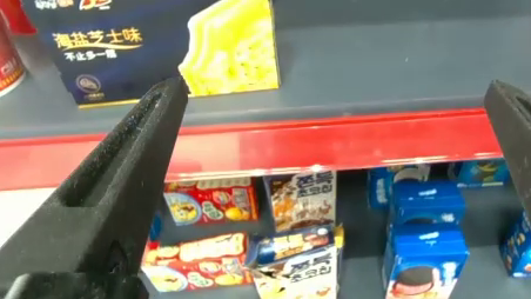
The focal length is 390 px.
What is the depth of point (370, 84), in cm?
30.8
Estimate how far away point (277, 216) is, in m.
0.605
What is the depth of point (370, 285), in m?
0.593
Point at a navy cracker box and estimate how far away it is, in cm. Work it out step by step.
Location: (154, 27)
Opposite edges: (38, 34), (271, 15)
Size in pixels = √((271 - 38)² + (34 - 15)²) = 234 px
Physical size ≈ 15.8 cm
Distance = focal length · physical size / size in pixels = 390 · 15.8 / 234 = 26.3 cm
